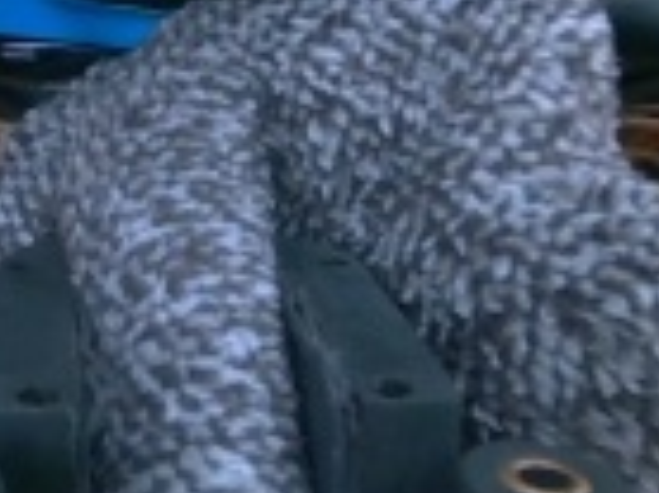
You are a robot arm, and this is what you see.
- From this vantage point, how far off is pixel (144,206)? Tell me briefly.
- The range from the camera to pixel (144,206) is 7.8 cm.
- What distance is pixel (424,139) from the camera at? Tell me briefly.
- The z-distance from the camera to pixel (424,139) is 8.5 cm.
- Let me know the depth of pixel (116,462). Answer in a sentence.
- Relative to the camera, pixel (116,462) sits at a depth of 7.0 cm.
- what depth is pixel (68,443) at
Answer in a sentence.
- From the viewpoint of this photo, pixel (68,443) is 6.6 cm away.
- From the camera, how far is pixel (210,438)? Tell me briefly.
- From the lens, pixel (210,438) is about 6.8 cm away.
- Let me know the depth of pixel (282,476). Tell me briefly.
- The picture puts pixel (282,476) at a depth of 6.9 cm.
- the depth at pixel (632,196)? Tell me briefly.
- Looking through the camera, pixel (632,196) is about 8.2 cm away.
